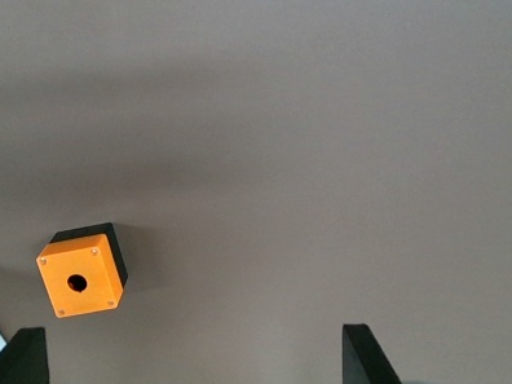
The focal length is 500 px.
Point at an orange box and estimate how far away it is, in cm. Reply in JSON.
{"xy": [83, 268], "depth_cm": 53.9}
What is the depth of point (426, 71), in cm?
53.3
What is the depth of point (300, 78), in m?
0.538
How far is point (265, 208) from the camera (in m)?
0.582
